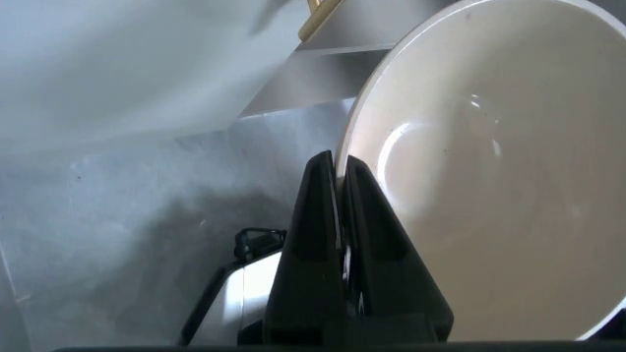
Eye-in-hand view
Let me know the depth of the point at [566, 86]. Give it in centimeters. 15.4 cm.
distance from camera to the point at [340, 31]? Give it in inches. 16.9 in.
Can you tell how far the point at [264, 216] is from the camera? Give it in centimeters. 80.0 cm.
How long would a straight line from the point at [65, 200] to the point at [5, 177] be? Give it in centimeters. 9.8 cm.
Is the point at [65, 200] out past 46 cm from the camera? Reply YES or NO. YES.
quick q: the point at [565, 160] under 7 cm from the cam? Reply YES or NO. NO.
